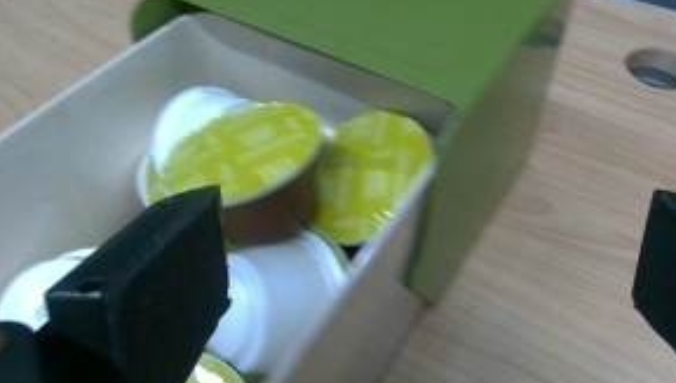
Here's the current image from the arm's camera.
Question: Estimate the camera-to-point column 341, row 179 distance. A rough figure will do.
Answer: Looks like 180 millimeters.

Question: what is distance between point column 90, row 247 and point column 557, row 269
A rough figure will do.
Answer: Around 220 millimeters, point to point.

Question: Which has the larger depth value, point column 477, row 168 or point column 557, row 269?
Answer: Point column 557, row 269, by depth.

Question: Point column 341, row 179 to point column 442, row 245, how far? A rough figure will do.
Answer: ~50 millimeters

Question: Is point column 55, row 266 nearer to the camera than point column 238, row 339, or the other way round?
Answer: It's point column 238, row 339.

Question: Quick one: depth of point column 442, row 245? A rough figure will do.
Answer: I'd estimate 198 millimeters.

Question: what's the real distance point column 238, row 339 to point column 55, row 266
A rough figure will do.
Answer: About 73 millimeters, straight-line.

